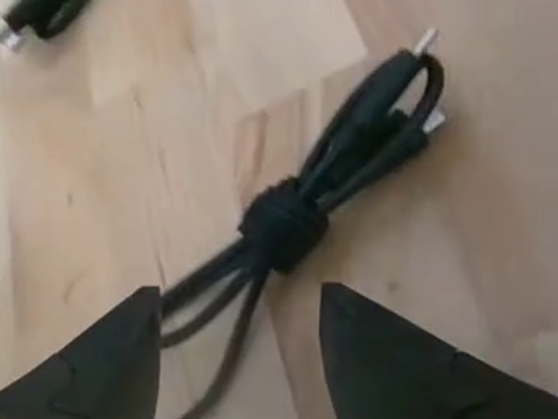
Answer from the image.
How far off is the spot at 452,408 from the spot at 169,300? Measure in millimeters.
95 millimeters
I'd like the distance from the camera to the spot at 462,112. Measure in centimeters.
13.3 centimeters
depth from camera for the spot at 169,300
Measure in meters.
0.146 meters
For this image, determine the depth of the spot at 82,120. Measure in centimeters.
18.6 centimeters
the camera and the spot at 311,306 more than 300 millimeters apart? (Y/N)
N
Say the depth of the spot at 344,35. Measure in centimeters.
15.2 centimeters
